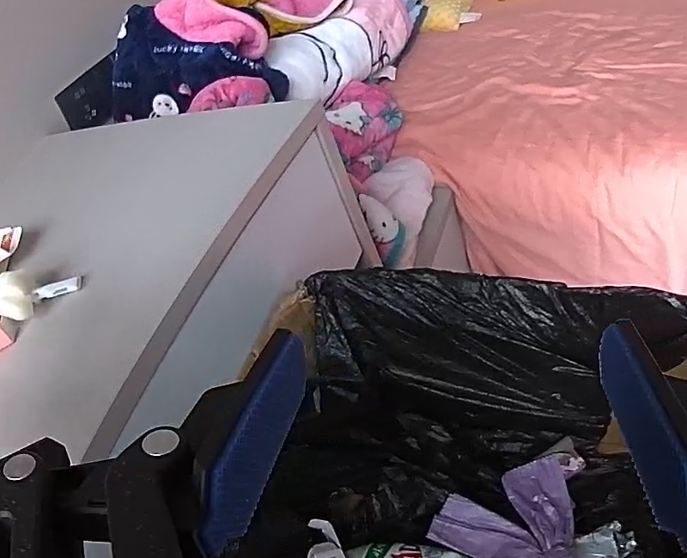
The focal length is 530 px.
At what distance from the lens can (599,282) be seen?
2.695ft

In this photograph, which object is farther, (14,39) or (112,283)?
(14,39)

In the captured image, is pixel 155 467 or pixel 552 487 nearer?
pixel 155 467

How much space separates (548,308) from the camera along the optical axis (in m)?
0.339

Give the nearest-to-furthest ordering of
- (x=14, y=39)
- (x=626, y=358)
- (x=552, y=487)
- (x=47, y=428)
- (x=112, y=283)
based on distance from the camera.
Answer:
1. (x=626, y=358)
2. (x=47, y=428)
3. (x=112, y=283)
4. (x=552, y=487)
5. (x=14, y=39)

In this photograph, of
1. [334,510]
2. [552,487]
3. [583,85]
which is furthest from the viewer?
[583,85]

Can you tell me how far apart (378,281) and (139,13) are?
0.580 m

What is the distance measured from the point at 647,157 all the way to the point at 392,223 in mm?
408

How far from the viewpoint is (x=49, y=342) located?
0.336 meters

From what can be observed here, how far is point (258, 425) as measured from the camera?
0.315ft

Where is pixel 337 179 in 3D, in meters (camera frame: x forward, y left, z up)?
(0.497, 0.006, 0.093)

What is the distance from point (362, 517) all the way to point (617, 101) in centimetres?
76.4

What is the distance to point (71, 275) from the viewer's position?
0.385m

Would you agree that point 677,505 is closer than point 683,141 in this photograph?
Yes

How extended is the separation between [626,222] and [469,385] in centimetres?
47.4

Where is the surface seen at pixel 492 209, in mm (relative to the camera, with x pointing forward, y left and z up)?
(809, -235, 110)

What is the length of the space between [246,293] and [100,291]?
0.111m

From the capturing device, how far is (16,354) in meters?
0.339

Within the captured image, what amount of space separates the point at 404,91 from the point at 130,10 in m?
0.549

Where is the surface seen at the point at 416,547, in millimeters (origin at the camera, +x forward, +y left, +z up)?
(423, -52, -240)

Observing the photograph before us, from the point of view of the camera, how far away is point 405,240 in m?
0.665

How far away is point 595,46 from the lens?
93.0 cm

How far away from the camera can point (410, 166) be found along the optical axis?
79.6cm
